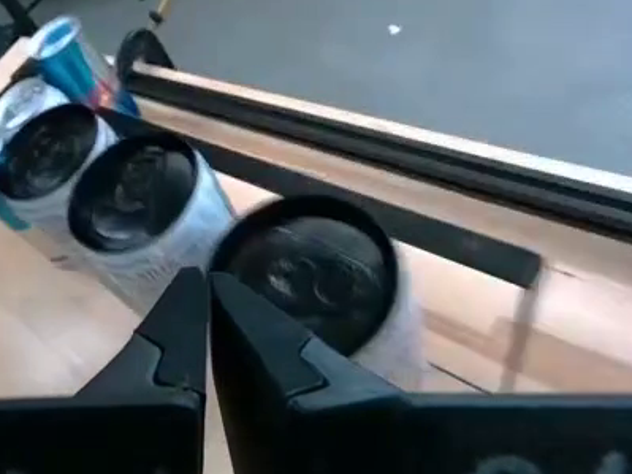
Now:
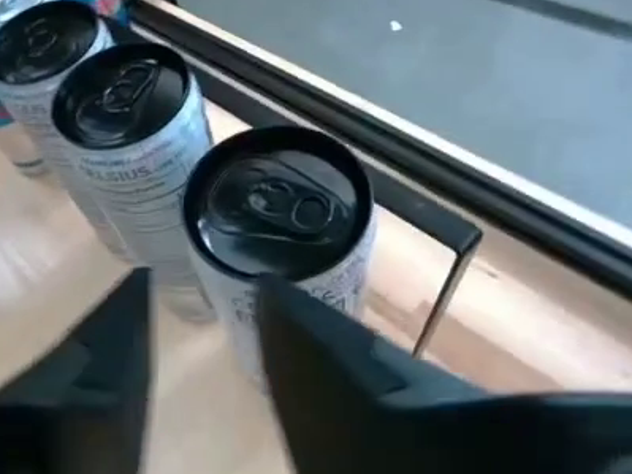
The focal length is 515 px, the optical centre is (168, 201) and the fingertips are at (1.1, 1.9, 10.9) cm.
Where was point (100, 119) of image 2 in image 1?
[116, 220]
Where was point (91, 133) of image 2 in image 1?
[110, 236]
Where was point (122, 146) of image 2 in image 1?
[143, 244]
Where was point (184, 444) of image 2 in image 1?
out of view
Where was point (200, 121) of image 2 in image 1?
[216, 198]
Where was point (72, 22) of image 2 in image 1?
[71, 127]
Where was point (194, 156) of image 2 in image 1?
[216, 236]
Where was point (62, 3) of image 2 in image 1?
[60, 109]
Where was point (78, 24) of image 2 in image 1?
[77, 127]
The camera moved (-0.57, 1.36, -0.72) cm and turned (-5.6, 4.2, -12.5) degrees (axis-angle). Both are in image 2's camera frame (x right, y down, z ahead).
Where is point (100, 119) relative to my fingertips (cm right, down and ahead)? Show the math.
In image 1: (116, 220)
Lens distortion: small
With the camera's turn undone = (116, 220) rotated by (5.6, -4.2, 12.5) degrees = (80, 154)
Disparity in y = 154 - 119 = 35 px
Pixels from centre = 154 - 201 = -47 px
Depth = (focal length * move down - pixels from centre * move ahead) / disparity = (515 * 1.36 - (-47) * (-0.72)) / 35 = (700.4 - 33.84) / 35 = 666.56 / 35 = 19.0 cm
Right of the camera = (x - centre x) * depth / focal length = (100 - 168) * 19.0 / 515 = -2.5 cm
Down from the camera = (y - centre y) * depth / focal length = (119 - 201) * 19.0 / 515 = -3.0 cm
From the fingertips = (right, down, depth) - fingertips = (-2.5, -3.0, 19.0) - (1.1, 1.9, 10.9) = (-3.6, -4.9, 8.1) cm
Between the fingers? no
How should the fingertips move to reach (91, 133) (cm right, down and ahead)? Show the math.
In image 1: (110, 236)
Lens distortion: small
With the camera's turn undone = (110, 236) rotated by (5.6, -4.2, 12.5) degrees = (71, 168)
Disparity in y = 168 - 133 = 35 px
Pixels from centre = 168 - 201 = -33 px
Depth = (focal length * move down - pixels from centre * move ahead) / disparity = (515 * 1.36 - (-33) * (-0.72)) / 35 = (700.4 - 23.76) / 35 = 676.64 / 35 = 19.3 cm
Right of the camera = (x - centre x) * depth / focal length = (91 - 168) * 19.3 / 515 = -2.9 cm
Down from the camera = (y - centre y) * depth / focal length = (133 - 201) * 19.3 / 515 = -2.5 cm
From the fingertips = (right, down, depth) - fingertips = (-2.9, -2.5, 19.3) - (1.1, 1.9, 10.9) = (-4.0, -4.4, 8.4) cm
Between the fingers? no
